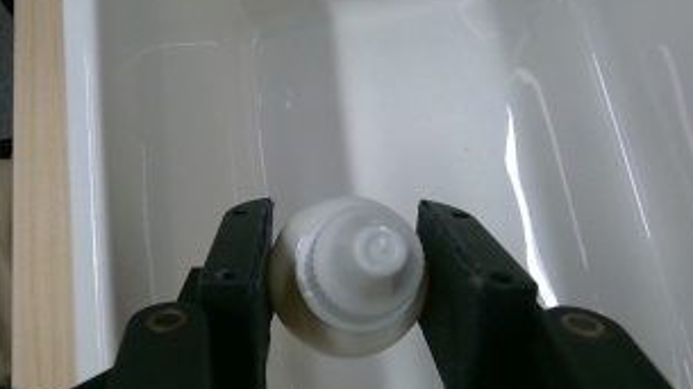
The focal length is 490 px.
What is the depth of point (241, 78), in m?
0.222
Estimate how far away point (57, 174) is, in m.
0.238
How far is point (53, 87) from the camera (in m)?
0.248
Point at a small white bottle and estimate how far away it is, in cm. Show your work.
Pixel: (348, 287)
Edge pixels: (347, 196), (347, 358)
Size in pixels = 358 - 196 = 162 px
Real size ≈ 2.8 cm
Distance = focal length · real size / size in pixels = 490 · 2.8 / 162 = 8.5 cm
